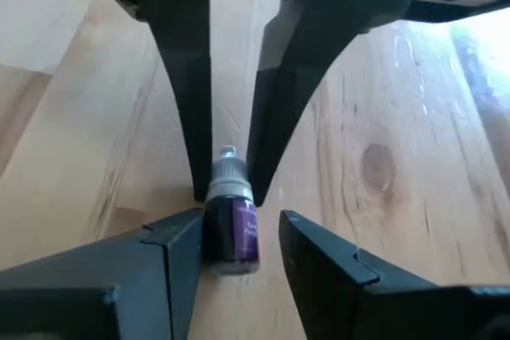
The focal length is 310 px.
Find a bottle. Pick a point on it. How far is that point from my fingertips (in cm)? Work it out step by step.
Where the fingertips would meet: pixel (244, 222), depth ~ 10.9 cm
Bottle: pixel (230, 241), depth ~ 10.1 cm
Forward = object depth - fingertip depth = 10.1 - 10.9 = -0.8 cm
Right of the fingertips ~ -0.5 cm
Down from the fingertips ~ 0.5 cm
Straight-line distance = sqrt(forward**2 + right**2 + down**2) = sqrt((-0.8)**2 + (-0.5)**2 + 0.5**2) = 1.1 cm
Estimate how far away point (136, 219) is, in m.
0.117
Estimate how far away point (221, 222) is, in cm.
10.4
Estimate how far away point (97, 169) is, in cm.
12.4
